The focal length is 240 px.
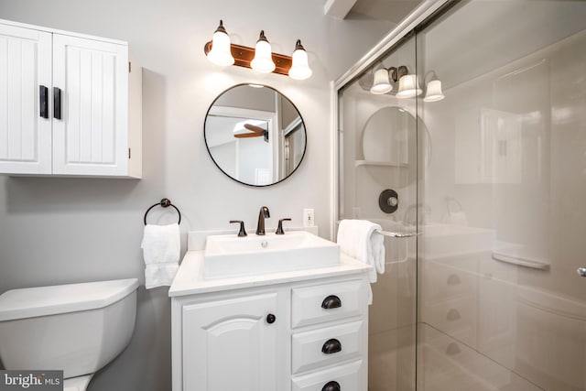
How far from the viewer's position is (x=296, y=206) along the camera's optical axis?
1.59 meters

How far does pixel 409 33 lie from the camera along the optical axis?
1101 mm

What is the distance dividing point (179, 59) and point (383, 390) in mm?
2192

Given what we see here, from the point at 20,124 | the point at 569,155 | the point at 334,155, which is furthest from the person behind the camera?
the point at 334,155

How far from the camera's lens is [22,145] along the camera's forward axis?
0.99 meters

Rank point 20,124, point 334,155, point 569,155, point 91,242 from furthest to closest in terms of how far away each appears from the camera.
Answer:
point 334,155 > point 91,242 > point 20,124 > point 569,155

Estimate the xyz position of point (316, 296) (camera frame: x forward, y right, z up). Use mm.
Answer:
(1013, 98, -424)

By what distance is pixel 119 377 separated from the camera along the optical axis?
1256mm

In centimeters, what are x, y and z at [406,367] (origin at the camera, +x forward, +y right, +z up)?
(121, 57, -87)

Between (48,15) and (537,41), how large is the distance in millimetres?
2069

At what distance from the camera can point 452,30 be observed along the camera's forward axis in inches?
38.2

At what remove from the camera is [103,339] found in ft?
3.36

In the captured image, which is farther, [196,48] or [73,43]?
[196,48]

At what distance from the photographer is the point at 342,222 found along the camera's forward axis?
54.7 inches

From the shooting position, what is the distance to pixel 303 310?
3.26 feet

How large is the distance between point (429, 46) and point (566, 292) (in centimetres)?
103

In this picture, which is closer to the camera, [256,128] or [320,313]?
[320,313]

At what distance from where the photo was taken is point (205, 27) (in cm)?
141

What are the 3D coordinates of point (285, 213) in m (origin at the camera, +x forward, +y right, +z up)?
(1.56, -0.05, -0.12)

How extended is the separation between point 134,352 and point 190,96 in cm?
143

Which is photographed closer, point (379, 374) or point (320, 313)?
point (320, 313)

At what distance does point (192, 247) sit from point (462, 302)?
1.33m

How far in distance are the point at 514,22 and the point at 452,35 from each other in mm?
192
